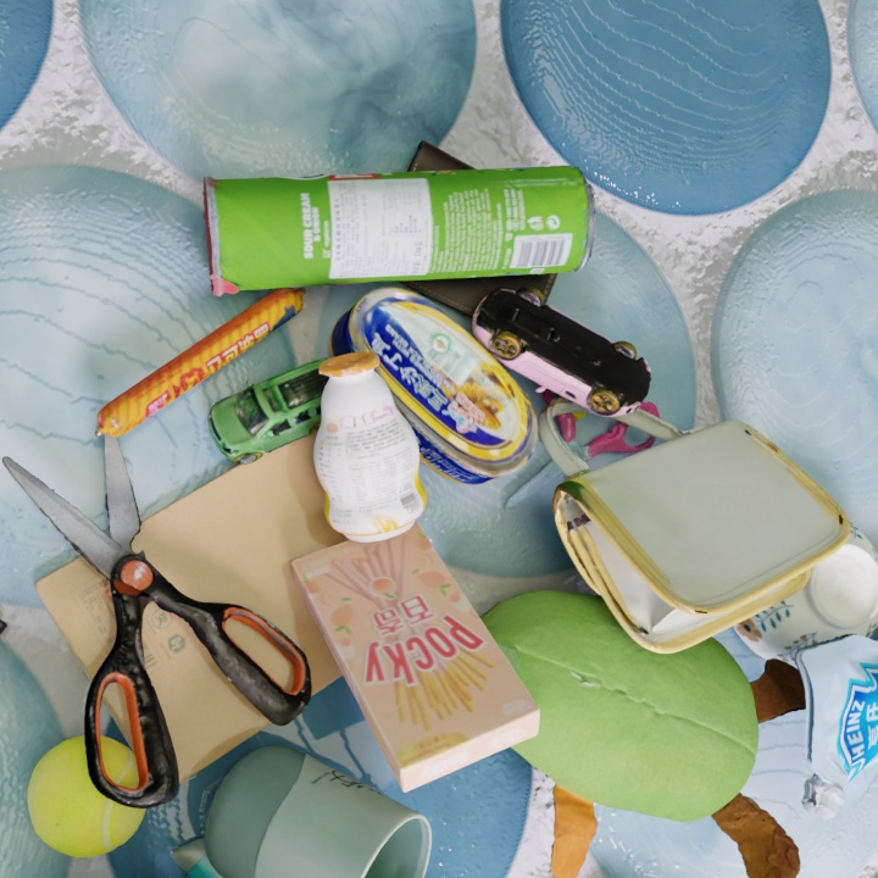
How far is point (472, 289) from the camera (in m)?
0.741
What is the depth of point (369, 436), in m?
0.636
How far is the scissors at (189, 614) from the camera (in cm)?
63.4
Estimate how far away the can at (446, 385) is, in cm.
71.3
